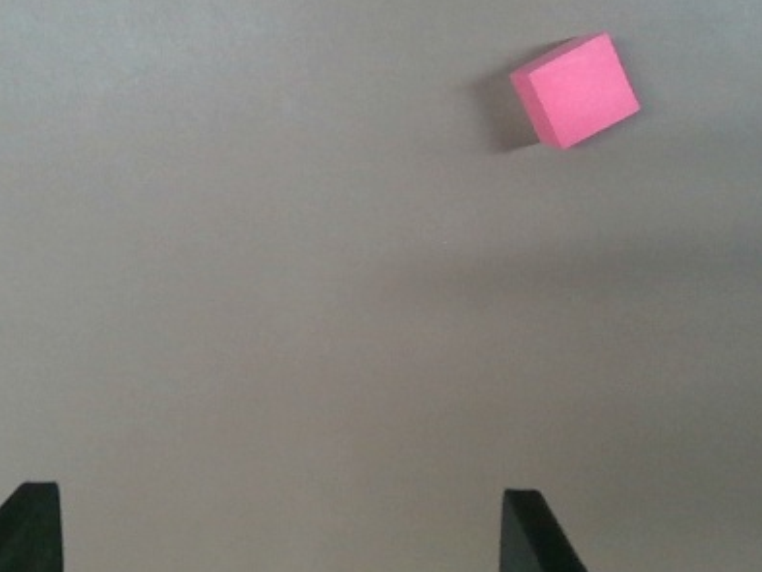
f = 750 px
Right now, the pink cube @ (575,89) is 16.8 inches from the gripper tips.
